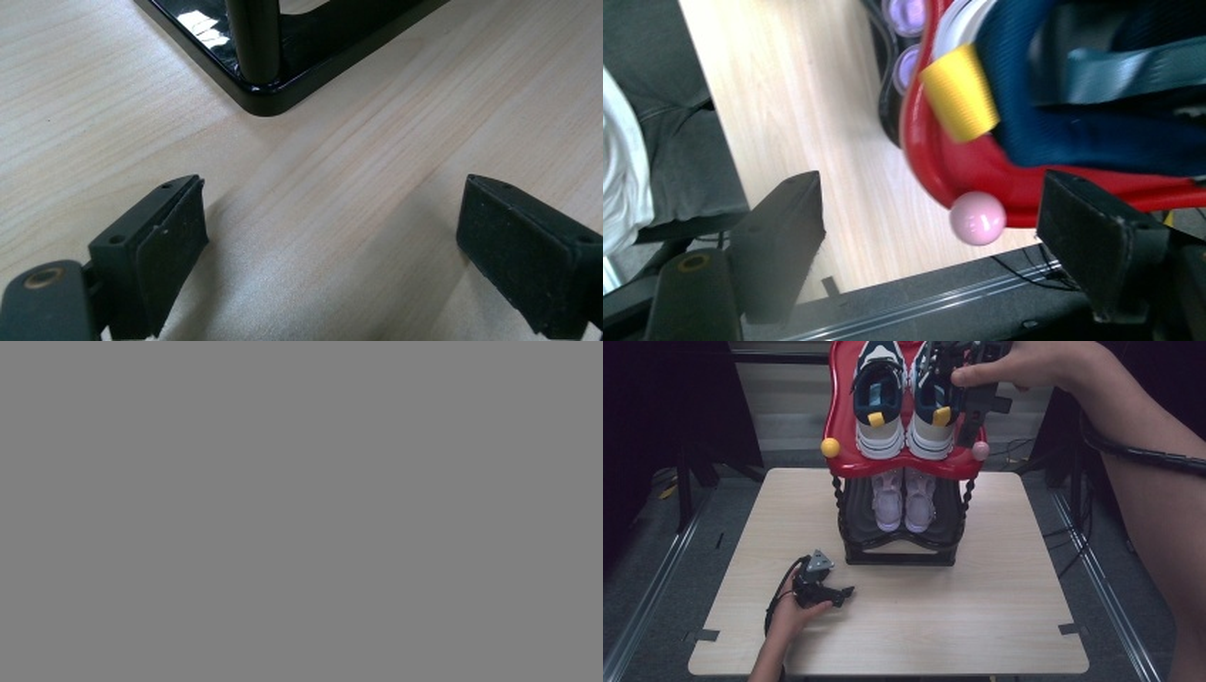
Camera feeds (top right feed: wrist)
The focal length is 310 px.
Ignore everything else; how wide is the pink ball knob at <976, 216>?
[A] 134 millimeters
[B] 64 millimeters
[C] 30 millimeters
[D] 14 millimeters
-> [C] 30 millimeters
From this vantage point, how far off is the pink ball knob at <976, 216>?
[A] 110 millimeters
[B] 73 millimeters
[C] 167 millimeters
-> [C] 167 millimeters
